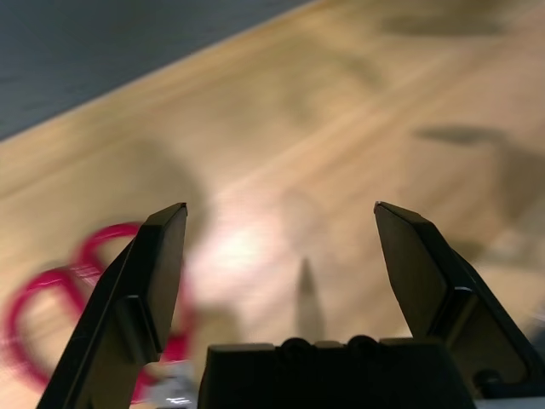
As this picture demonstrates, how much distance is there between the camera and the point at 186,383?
0.195 meters

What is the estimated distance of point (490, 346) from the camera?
0.236 feet

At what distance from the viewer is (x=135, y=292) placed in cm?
7.9

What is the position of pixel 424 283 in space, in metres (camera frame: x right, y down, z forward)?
(0.042, 0.021, 0.090)

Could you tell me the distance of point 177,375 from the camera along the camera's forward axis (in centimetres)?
19.6

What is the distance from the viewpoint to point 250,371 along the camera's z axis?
60mm

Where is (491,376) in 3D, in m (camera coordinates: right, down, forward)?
(0.042, 0.033, 0.063)

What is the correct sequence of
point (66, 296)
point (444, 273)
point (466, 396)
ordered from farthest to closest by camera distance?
point (66, 296), point (444, 273), point (466, 396)

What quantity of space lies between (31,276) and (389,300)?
0.744ft

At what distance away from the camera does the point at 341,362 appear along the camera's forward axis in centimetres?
6.1

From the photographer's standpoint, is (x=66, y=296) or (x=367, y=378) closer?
(x=367, y=378)

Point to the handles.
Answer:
[51,298]

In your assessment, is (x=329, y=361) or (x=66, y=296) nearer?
(x=329, y=361)

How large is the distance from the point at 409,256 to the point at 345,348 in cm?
4.8

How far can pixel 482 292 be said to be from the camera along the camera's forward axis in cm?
7.7

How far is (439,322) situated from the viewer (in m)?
0.084
